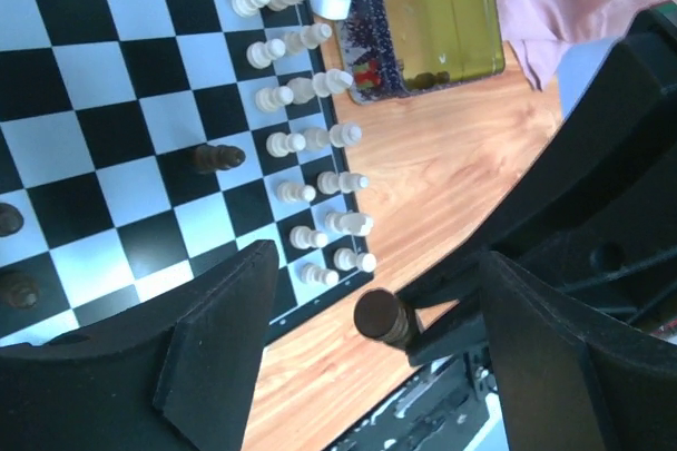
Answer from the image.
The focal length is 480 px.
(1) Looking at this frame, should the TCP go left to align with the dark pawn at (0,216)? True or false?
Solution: True
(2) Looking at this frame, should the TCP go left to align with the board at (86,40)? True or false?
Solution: True
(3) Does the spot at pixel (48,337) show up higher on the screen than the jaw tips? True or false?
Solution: False.
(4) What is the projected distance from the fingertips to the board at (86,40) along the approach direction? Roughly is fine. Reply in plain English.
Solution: Measured along the approach axis, the fingertips are short of the board at (86,40) by 13 centimetres.
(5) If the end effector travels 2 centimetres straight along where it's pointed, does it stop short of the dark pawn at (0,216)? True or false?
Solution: True
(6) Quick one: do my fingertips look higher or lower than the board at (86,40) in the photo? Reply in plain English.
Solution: In the photo, the fingertips appear lower than the board at (86,40).
